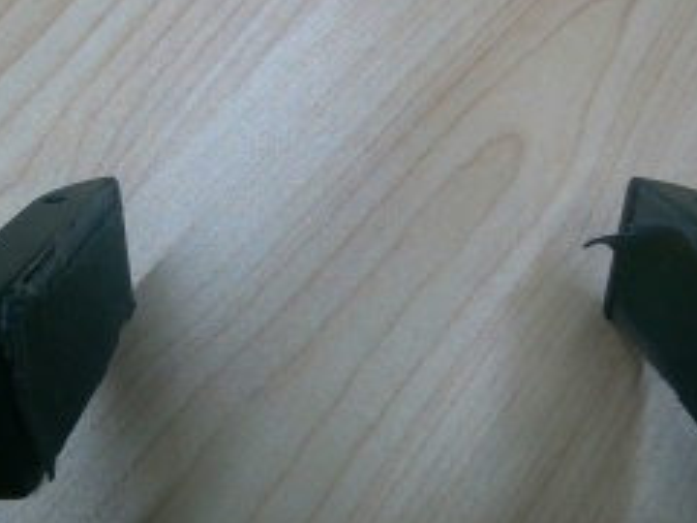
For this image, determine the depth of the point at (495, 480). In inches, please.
About 3.7 in
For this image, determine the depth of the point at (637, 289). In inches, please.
About 3.4 in
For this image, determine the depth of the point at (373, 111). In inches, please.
About 4.6 in
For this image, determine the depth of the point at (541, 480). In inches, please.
About 3.7 in
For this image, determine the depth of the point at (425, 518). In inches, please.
About 3.6 in
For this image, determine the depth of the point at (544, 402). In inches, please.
About 3.8 in
